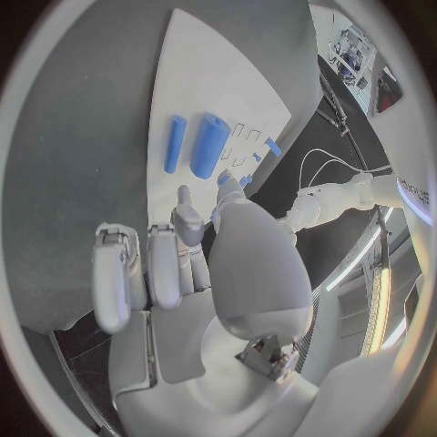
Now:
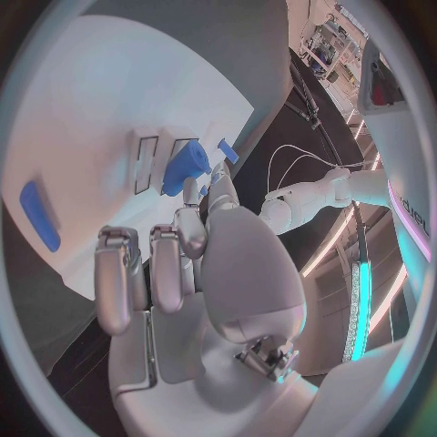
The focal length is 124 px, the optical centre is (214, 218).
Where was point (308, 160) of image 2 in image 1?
[336, 165]
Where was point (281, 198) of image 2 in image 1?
[311, 194]
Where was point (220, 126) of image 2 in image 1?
[269, 125]
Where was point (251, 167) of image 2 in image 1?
[284, 169]
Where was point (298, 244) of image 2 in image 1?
[324, 251]
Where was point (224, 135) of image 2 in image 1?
[270, 134]
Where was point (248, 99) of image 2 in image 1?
[288, 107]
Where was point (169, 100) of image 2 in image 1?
[249, 102]
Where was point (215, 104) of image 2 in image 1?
[268, 109]
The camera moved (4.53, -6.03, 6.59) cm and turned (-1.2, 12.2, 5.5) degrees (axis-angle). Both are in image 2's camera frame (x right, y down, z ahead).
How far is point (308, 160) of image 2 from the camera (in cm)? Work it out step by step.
In image 1: (336, 165)
Lens distortion: too large to triangulate
Estimated depth: about 57.0 cm
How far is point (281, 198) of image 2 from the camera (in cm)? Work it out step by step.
In image 1: (311, 194)
Lens distortion: too large to triangulate
Estimated depth: about 34.4 cm
